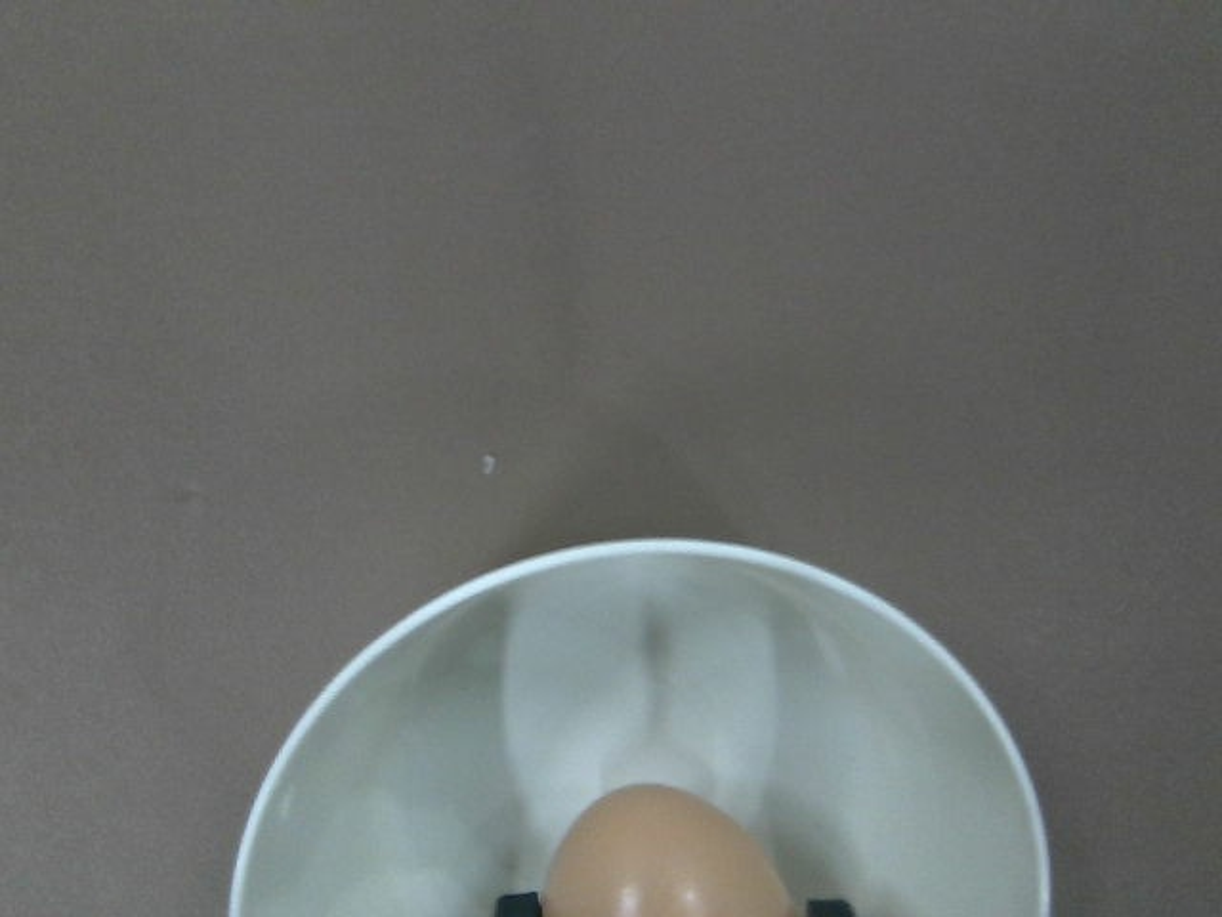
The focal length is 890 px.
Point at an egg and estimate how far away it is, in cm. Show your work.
Position in the image: (652, 851)
Endpoints: (556, 851), (762, 851)
Apparent size = 762 - 556 = 206 px
True size ≈ 3.5 cm
Depth = focal length × true size / apparent size = 890 × 3.5 / 206 = 15.1 cm
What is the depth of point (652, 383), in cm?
16.5
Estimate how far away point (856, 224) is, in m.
0.162
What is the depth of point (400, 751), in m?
0.169
